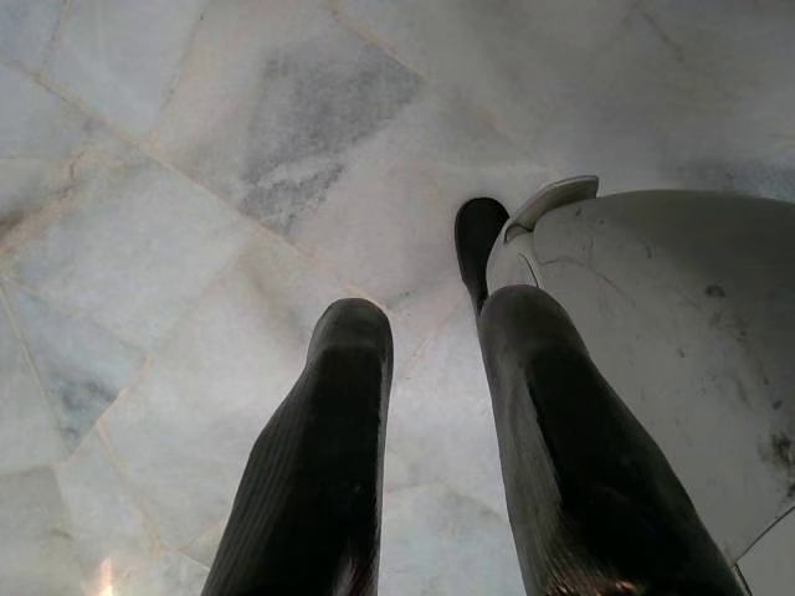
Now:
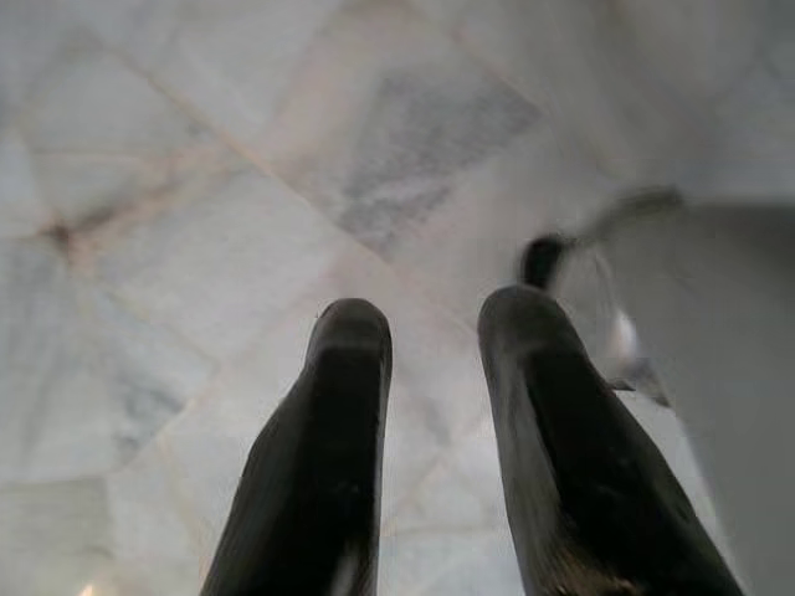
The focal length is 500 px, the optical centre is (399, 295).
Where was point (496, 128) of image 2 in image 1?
[383, 101]
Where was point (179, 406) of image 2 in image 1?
[113, 396]
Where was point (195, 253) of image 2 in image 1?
[107, 249]
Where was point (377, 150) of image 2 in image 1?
[269, 134]
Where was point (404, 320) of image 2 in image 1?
[313, 298]
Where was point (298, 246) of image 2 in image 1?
[205, 234]
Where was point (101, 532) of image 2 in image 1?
[57, 517]
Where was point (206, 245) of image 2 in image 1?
[117, 240]
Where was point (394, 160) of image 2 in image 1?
[287, 142]
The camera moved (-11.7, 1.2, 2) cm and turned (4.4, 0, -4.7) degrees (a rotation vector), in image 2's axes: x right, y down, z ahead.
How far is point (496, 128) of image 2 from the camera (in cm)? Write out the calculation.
Match in image 1: (383, 101)
Lens distortion: small
Without the rotation = (383, 101) rotated by (-4.4, 0, 4.7) degrees = (397, 143)
Parallax in x = 397 - 496 = -99 px
Pixels from centre = 397 - 399 = -2 px
Depth = (focal length * move right - pixels from centre * move ahead) / parallax = (500 * (-11.7) - (-2) * 2) / (-99) = (-5850 - (-4)) / (-99) = -5846 / (-99) = 59.1 cm
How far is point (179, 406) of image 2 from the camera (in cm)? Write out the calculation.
Match in image 1: (113, 396)
Lens distortion: small
Without the rotation = (113, 396) rotated by (-4.4, 0, 4.7) degrees = (99, 412)
Parallax in x = 99 - 179 = -80 px
Pixels from centre = 99 - 399 = -300 px
Depth = (focal length * move right - pixels from centre * move ahead) / parallax = (500 * (-11.7) - (-300) * 2) / (-80) = (-5850 - (-600)) / (-80) = -5250 / (-80) = 65.6 cm
